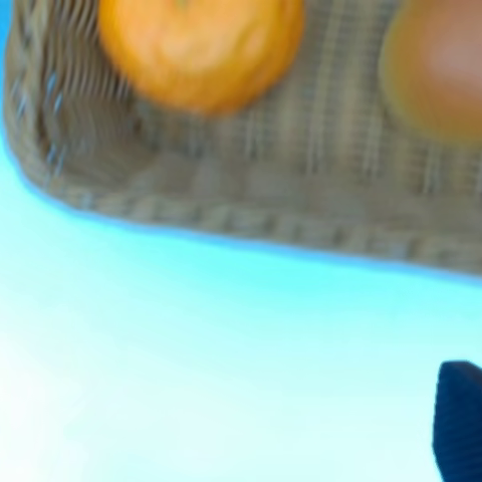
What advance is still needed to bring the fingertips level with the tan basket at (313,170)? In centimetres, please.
15

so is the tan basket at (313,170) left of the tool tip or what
no

